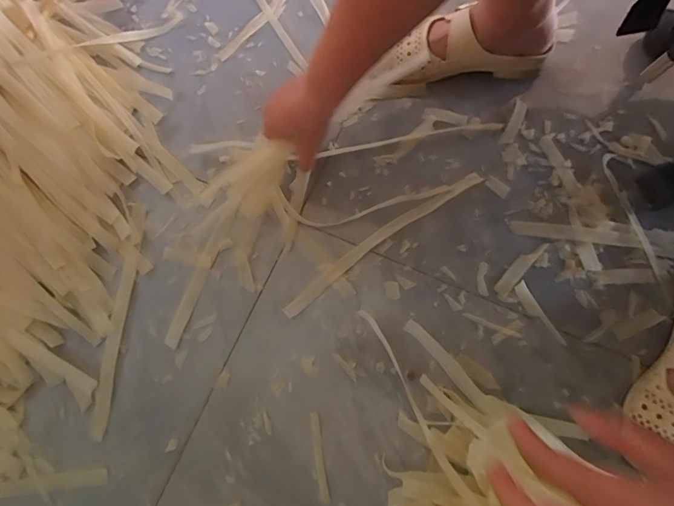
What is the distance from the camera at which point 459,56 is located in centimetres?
55.7

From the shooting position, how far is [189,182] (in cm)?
57.0

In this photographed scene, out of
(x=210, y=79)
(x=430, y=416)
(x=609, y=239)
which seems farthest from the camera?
(x=210, y=79)

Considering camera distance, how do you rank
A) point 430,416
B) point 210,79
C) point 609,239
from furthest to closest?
point 210,79, point 609,239, point 430,416

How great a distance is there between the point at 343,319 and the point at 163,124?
1.195 feet

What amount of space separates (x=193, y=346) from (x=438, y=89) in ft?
1.556

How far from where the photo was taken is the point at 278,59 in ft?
2.025

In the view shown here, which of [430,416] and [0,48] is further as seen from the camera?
[0,48]

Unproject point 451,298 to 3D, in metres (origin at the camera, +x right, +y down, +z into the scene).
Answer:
(0.139, 0.055, 0.517)

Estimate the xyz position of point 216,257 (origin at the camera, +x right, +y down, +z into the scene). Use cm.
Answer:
(-15.4, 0.6, 54.4)

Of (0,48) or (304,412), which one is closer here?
(304,412)

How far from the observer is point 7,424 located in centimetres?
49.7

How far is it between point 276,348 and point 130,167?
0.314 meters

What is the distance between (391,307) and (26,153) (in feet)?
1.670

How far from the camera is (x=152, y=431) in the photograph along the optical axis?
495 millimetres

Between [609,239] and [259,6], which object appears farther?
[259,6]

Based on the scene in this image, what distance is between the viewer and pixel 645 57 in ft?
1.887

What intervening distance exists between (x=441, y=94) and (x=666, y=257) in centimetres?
35.2

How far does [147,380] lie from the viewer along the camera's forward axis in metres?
0.510

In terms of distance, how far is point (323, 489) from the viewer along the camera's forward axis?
467 mm

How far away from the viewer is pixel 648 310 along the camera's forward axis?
0.505 metres

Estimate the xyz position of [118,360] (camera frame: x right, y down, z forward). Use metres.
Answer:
(-0.262, 0.129, 0.513)

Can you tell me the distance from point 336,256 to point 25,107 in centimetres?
45.8
